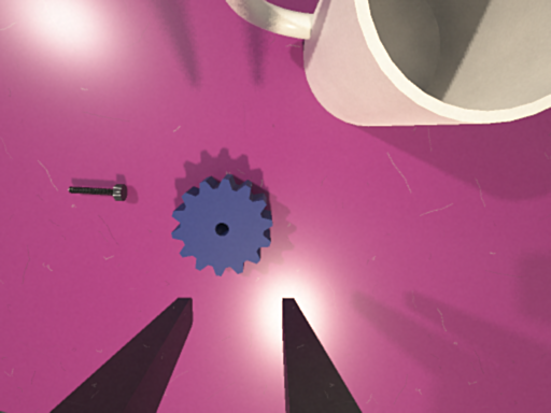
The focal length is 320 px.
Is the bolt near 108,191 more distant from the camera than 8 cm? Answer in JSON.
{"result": true}
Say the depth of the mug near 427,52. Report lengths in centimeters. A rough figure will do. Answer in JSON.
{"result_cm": 17}
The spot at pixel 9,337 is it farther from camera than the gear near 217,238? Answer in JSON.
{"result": true}
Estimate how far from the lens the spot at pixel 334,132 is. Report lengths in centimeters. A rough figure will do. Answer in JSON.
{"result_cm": 18}
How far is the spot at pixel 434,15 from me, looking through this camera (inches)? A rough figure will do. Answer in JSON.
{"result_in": 6}
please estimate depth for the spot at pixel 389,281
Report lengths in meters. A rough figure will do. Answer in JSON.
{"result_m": 0.20}
